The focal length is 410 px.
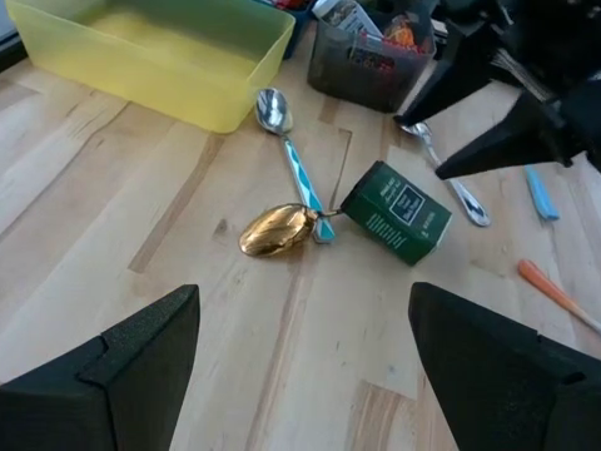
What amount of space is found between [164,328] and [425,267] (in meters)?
0.31

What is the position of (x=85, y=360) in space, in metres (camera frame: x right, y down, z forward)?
(-0.035, 0.022, 0.063)

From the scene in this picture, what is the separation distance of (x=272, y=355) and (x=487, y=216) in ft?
0.92

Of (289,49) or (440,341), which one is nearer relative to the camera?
(440,341)

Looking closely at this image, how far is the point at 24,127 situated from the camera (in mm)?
345

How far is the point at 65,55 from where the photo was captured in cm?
38.3

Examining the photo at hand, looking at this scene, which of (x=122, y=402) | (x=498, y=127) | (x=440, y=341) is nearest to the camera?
(x=122, y=402)

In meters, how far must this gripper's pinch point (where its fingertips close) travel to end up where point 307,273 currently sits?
0.21

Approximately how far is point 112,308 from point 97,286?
21 millimetres

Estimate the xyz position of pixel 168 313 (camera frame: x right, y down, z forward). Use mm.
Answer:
(-28, 18, 83)

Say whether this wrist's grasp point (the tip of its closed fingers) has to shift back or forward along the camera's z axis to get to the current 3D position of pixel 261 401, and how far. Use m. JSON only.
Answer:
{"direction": "forward", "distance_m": 0.137}

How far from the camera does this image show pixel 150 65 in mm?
369

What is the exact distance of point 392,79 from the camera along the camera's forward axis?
48.1 cm

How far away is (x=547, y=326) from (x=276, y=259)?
23.1 centimetres

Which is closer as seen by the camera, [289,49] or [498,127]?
[498,127]

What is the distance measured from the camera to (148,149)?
36.6 cm

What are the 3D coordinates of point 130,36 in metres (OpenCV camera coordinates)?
(-0.211, -0.234, 0.488)

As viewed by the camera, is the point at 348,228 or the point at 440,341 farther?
the point at 348,228

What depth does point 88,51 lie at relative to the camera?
374mm

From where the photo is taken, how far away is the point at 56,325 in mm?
243

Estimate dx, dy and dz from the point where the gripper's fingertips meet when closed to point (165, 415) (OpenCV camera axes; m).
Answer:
(-0.029, 0.018, -0.031)

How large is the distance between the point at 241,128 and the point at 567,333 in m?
0.35

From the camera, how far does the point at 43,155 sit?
32.9 centimetres

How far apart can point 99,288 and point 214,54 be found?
1.171 ft

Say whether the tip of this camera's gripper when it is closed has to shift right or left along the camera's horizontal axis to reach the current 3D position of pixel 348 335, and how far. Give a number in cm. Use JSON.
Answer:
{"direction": "right", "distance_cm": 3.2}

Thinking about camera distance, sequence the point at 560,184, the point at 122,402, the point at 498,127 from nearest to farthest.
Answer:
the point at 122,402 → the point at 498,127 → the point at 560,184

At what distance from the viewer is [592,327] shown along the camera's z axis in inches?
14.06
